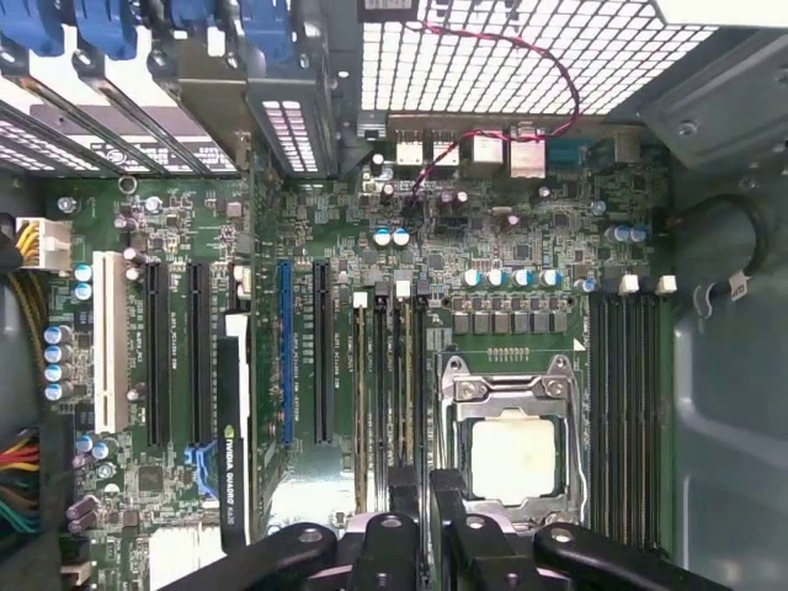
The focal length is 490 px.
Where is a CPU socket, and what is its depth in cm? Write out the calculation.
Pixel: (516, 454)
Edges: (437, 440), (578, 442)
Span in the image = sqrt((578 - 437)^2 + (442 - 440)^2) = 141 px
Real span ≈ 7.5 cm
Distance = focal length * real span / span in the image = 490 * 7.5 / 141 = 26.1 cm
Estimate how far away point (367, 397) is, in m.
0.249
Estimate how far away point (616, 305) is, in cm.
25.5
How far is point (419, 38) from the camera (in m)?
0.152
